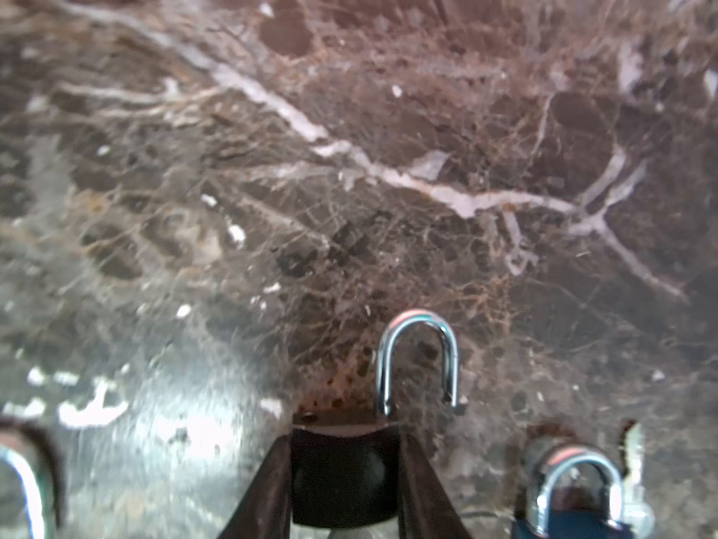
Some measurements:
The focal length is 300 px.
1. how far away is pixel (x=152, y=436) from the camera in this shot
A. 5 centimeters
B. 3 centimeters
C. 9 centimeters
C
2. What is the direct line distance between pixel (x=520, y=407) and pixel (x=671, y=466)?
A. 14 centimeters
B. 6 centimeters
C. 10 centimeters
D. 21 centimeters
B
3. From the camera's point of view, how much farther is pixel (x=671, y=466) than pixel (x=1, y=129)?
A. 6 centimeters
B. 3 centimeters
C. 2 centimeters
B
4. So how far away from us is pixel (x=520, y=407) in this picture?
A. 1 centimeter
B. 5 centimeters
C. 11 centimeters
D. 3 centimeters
C
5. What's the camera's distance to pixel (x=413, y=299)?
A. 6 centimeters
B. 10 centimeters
B
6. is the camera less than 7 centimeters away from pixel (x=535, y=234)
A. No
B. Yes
A
